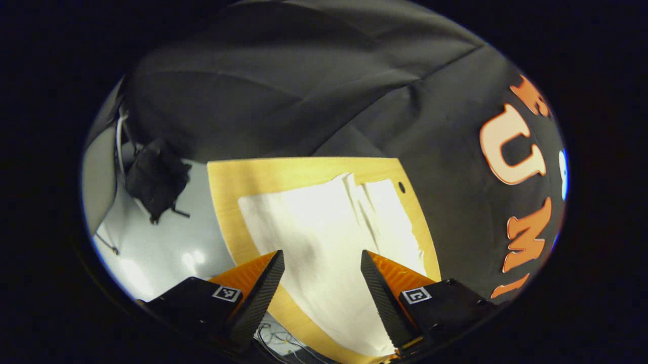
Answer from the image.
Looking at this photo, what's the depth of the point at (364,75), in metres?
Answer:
0.41 m
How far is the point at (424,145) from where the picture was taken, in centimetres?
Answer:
57 cm
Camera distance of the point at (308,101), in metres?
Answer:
0.49 m
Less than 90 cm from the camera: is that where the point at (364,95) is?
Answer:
yep
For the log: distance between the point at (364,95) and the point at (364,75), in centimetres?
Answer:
10 cm
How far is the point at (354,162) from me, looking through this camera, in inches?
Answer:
15 in
